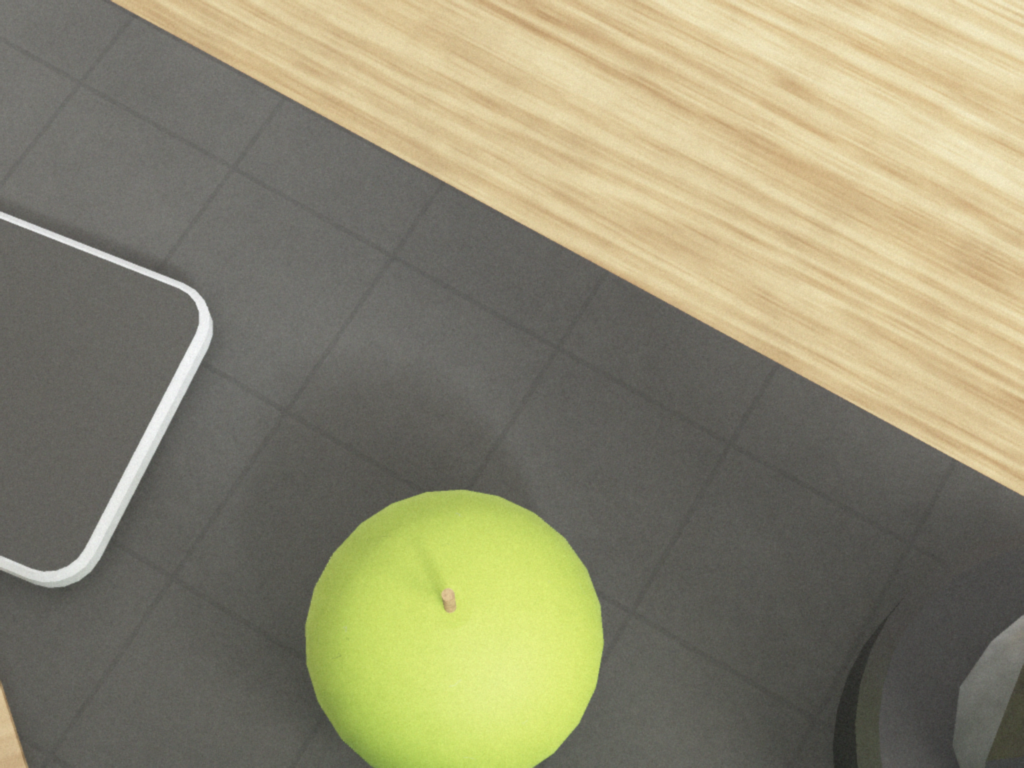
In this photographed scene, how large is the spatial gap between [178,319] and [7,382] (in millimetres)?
42

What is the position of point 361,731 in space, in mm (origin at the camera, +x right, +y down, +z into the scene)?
(-30, 69, 348)

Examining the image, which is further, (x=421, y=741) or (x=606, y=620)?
(x=606, y=620)

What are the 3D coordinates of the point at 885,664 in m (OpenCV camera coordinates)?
(0.076, 0.057, 0.359)

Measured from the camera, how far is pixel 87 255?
0.418 metres

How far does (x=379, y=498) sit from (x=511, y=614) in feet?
0.247

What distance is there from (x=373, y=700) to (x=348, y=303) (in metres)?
0.117

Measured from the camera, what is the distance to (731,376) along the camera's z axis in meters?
0.418

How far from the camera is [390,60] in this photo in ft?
3.998

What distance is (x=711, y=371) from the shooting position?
0.419 metres

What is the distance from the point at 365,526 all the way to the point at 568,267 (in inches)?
3.91

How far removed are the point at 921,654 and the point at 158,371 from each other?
182 mm

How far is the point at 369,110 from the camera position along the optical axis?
1.205 metres

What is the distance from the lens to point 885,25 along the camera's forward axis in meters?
1.228

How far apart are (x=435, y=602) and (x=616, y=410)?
92mm

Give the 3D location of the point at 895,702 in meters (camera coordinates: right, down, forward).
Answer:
(0.078, 0.065, 0.356)

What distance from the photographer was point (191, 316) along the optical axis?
0.412 m

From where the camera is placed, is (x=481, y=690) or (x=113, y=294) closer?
(x=481, y=690)

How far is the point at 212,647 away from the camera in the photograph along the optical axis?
1.298 feet

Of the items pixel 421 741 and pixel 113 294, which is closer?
pixel 421 741

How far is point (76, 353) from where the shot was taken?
1.342 feet
